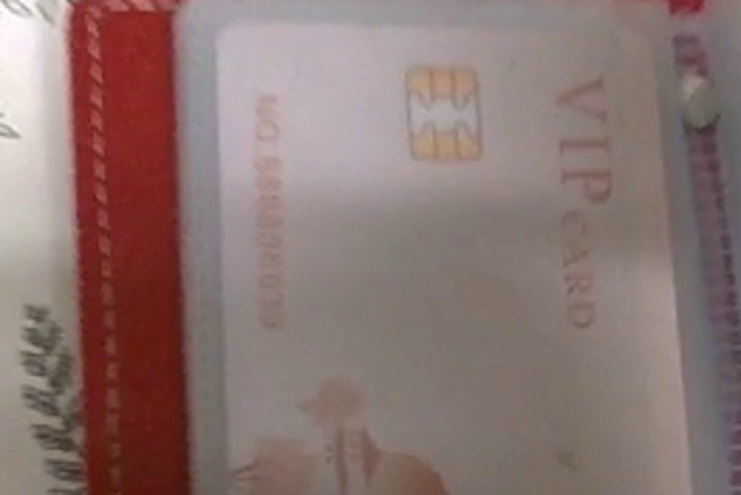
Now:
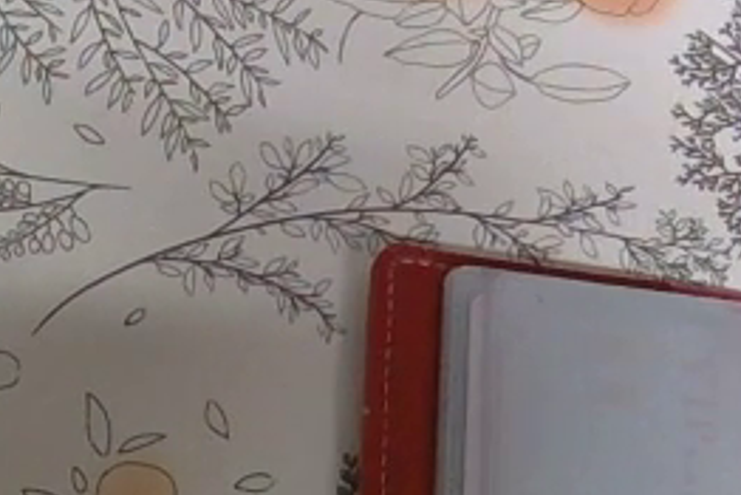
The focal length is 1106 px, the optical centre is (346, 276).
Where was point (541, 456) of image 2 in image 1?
[302, 270]
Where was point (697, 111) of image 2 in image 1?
out of view
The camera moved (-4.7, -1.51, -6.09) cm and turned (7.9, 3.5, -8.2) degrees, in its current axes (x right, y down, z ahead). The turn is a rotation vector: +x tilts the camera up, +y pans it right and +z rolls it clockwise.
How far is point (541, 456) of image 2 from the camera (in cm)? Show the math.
Same point in image 1: (302, 270)
Lens distortion: small
With the camera's turn undone = (302, 270) rotated by (-7.9, -3.5, 8.2) degrees = (224, 412)
Disparity in x = 224 - 541 = -317 px
Pixels from centre = 224 - 346 = -122 px
Depth = (focal length * move right - pixels from centre * move ahead) / disparity = (1106 * (-4.7) - (-122) * (-6.09)) / (-317) = (-5198.2 - 742.98) / (-317) = -5941.18 / (-317) = 18.7 cm
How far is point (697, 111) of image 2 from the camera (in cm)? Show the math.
Same point in image 1: out of view, so can't triangulate
Depth by eye: about 22.4 cm
